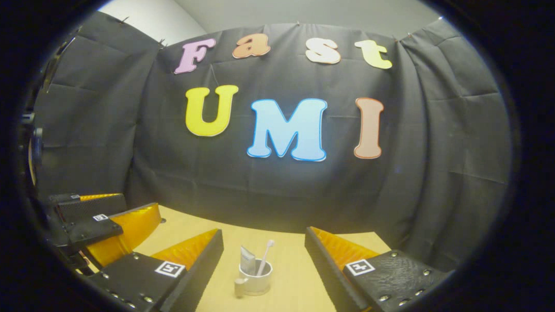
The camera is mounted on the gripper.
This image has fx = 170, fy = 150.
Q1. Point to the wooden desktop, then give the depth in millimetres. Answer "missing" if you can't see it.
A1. column 291, row 255, 490 millimeters

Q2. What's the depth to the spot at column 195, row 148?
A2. 800 millimeters.

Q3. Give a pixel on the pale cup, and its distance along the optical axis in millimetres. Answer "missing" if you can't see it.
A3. column 255, row 281, 280 millimeters

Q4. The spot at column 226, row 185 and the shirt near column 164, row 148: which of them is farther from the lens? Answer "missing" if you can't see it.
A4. missing

